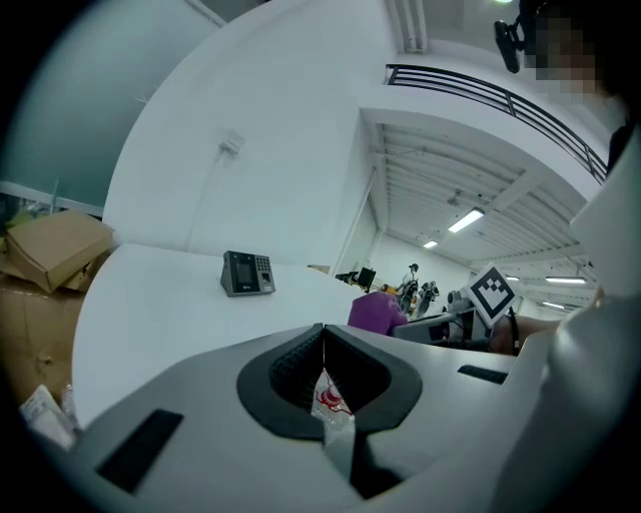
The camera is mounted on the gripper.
What is the depth value of the point at column 193, row 192? A rough figure will do. Tell me briefly. Looking through the camera, the point at column 193, row 192 is about 0.5m away.
camera to the point at column 451, row 264 distance pls
A rough figure will do. Tell me briefly. From where the picture was taken, the point at column 451, row 264 is about 4.2m away.
Say the depth of the point at column 453, row 265. A rough figure will do. Tell me briefly. Seen from the camera, the point at column 453, row 265 lies at a depth of 4.2m.
Along the viewing direction, how far away is the point at column 365, row 255? A rough figure will do. Tell me briefly. The depth of the point at column 365, row 255 is 5.2m.
